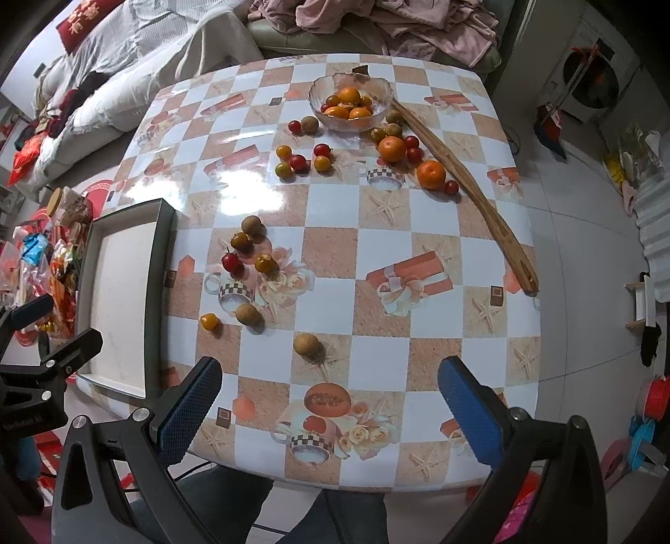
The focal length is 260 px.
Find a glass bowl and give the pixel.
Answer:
[350, 99]

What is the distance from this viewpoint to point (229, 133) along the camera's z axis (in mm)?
361

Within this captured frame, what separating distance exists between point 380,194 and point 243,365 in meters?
0.273

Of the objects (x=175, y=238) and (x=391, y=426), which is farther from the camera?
(x=175, y=238)

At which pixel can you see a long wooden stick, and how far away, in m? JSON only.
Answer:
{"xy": [465, 184], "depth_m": 0.292}

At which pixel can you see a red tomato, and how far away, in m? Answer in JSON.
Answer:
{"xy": [230, 262], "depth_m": 0.295}

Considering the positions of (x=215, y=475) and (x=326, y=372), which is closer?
(x=326, y=372)

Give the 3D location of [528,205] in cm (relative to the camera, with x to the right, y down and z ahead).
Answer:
(89.1, -35.7, 85.4)

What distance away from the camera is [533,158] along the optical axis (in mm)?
890

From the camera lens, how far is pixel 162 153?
1.225 ft

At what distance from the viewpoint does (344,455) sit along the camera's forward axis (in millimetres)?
250

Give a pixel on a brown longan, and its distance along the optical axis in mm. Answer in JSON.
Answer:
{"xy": [307, 344], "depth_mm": 265}

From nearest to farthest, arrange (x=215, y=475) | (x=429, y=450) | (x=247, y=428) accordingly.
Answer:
1. (x=429, y=450)
2. (x=247, y=428)
3. (x=215, y=475)

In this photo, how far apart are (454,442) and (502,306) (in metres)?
0.178

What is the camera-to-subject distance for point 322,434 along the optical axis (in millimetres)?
259

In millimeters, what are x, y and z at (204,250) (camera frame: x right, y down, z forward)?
(-169, -47, 321)

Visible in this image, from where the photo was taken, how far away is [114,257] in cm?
33.5

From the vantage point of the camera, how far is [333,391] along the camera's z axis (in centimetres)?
27.2

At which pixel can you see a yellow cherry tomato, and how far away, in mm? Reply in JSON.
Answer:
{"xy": [209, 321], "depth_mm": 286}

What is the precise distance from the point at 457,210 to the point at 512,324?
0.165 m

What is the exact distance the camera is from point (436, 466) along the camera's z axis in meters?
0.233

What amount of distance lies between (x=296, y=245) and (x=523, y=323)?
12.21 inches
